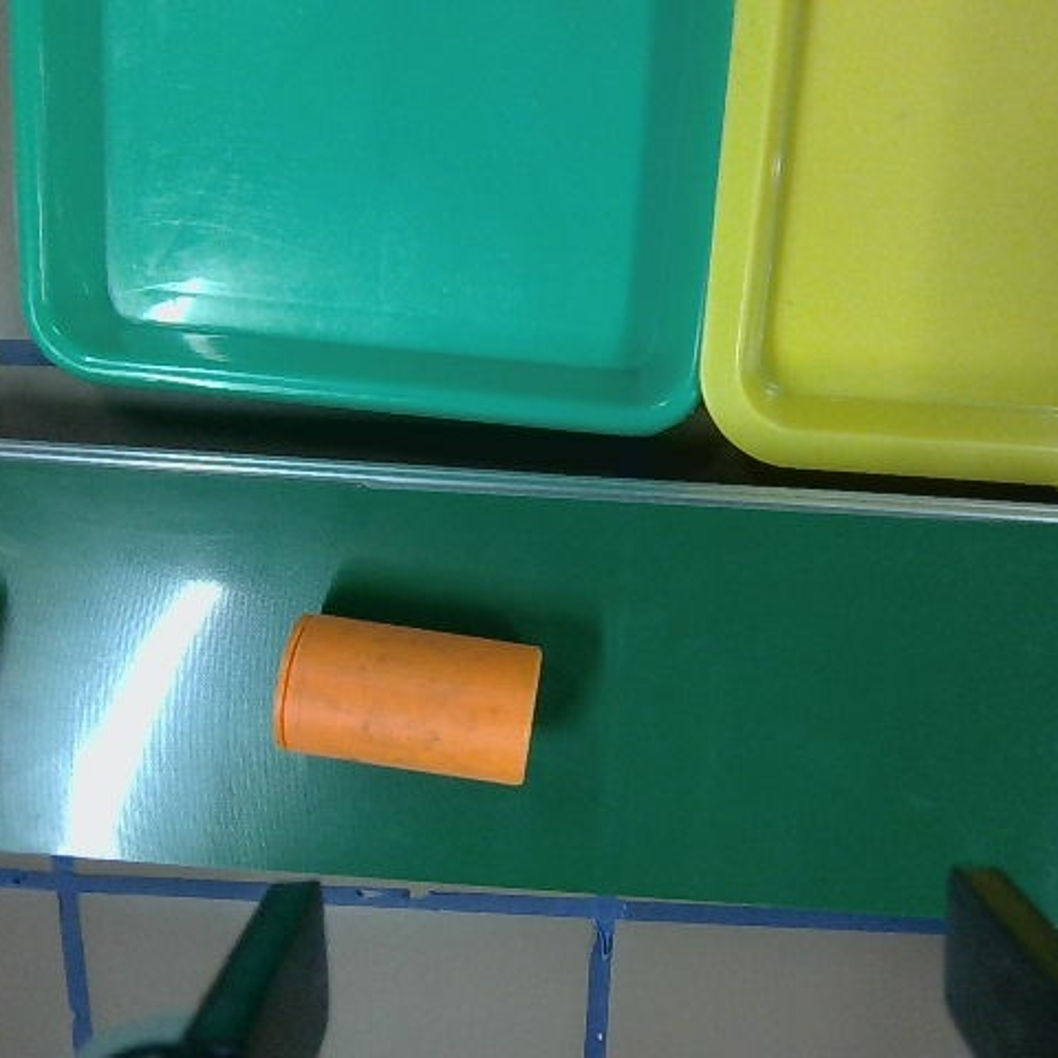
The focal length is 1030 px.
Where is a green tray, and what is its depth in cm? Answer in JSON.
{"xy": [375, 203], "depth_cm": 37.7}
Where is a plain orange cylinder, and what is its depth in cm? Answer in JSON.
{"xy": [389, 695], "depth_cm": 31.8}
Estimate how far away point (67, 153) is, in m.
0.366
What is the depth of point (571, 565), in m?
0.339
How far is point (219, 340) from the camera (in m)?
0.390
